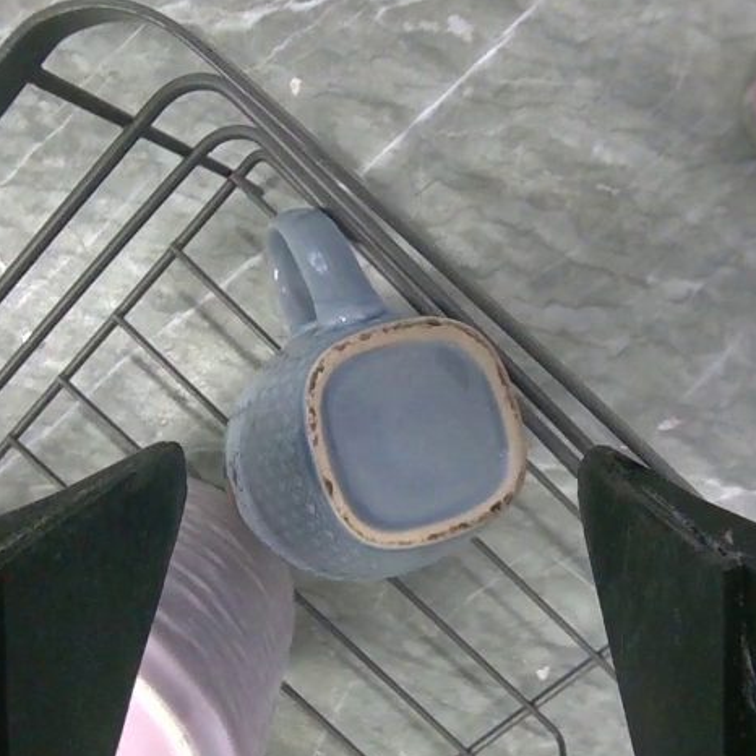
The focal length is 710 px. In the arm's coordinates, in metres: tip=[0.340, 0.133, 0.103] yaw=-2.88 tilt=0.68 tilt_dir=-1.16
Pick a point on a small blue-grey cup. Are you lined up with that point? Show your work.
Small blue-grey cup: at (373, 438)
Where the gripper would land, going straight down: (381, 459)
Error right in the image ≈ 0.002 m
Error up in the image ≈ 0.010 m
Image right, in the arm's axes = (cos(yaw), sin(yaw)) = (cos(-2.88), sin(-2.88)) = (-0.966, -0.259)
Image up, in the arm's axes = (-sin(yaw), cos(yaw)) = (0.259, -0.966)
Move = error right × image right + error up × image up = 0.002 × (-0.966, -0.259) + 0.010 × (0.259, -0.966) = (0.001, -0.010) m
New position = tip + move = (0.340, 0.133) + (0.001, -0.010) = (0.341, 0.123) m
Distance to move = √(0.001² + (-0.010)²) = 0.010 m
Lined up (within 0.02 m)? 0.010 < 0.02, so yes
